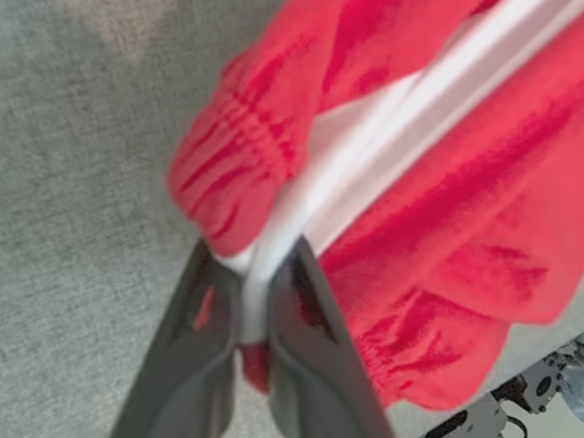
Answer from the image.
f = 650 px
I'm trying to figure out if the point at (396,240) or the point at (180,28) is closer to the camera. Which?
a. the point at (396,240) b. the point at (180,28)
b. the point at (180,28)
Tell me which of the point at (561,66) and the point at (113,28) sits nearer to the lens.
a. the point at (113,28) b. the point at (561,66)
a. the point at (113,28)
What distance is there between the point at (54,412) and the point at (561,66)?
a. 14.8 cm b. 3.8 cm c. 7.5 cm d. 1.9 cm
a. 14.8 cm
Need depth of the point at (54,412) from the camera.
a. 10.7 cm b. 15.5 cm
b. 15.5 cm
